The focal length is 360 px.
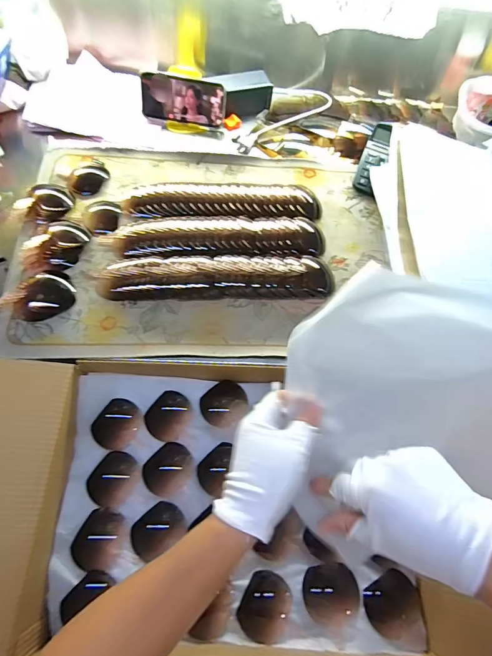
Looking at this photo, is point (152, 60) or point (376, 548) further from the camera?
point (152, 60)

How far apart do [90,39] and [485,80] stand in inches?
31.09

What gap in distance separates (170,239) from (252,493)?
1.257 ft

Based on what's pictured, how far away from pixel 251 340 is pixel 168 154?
386 millimetres

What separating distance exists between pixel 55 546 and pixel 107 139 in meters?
0.64

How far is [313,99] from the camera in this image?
2.378ft

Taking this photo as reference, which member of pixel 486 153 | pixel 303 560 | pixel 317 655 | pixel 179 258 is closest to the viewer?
pixel 317 655

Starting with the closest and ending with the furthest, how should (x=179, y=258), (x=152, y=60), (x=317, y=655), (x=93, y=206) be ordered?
1. (x=317, y=655)
2. (x=179, y=258)
3. (x=93, y=206)
4. (x=152, y=60)

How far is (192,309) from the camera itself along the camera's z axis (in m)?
0.52

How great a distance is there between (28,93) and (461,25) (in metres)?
0.87

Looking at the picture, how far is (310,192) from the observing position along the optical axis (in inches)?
24.98

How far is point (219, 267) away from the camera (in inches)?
20.12

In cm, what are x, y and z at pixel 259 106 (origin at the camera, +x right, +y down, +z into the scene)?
(2.6, -43.2, 70.1)

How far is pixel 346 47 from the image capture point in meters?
0.81

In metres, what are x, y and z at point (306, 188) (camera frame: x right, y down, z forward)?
(0.107, -0.246, 0.636)

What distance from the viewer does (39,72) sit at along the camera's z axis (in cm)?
70.1

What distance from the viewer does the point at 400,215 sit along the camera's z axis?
1.882ft

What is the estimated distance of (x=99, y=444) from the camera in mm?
482

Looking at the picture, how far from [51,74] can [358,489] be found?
0.86 meters

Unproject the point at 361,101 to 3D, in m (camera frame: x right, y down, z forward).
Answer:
(0.235, -0.460, 0.730)

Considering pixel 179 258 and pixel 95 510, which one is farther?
pixel 179 258

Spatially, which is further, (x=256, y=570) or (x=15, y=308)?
(x=15, y=308)

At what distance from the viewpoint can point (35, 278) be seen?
517mm
